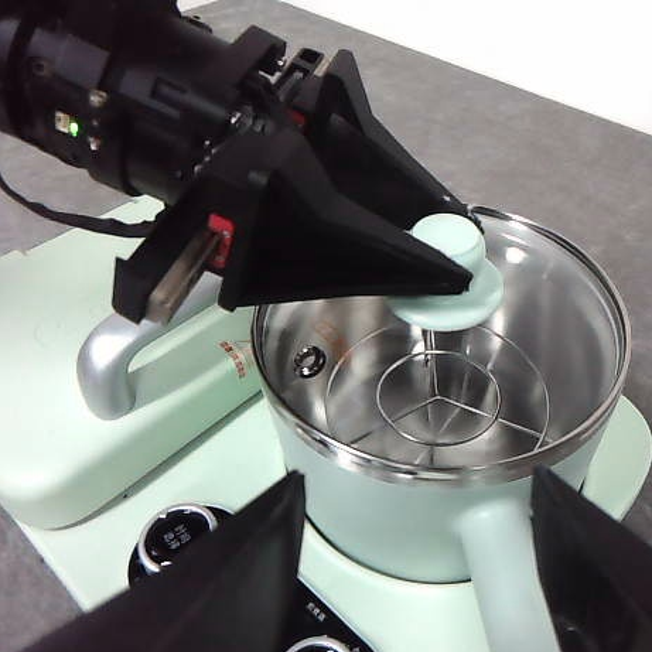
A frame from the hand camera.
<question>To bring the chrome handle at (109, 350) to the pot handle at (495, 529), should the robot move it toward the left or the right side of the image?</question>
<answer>right</answer>
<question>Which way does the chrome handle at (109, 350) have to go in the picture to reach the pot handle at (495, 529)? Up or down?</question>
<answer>down</answer>
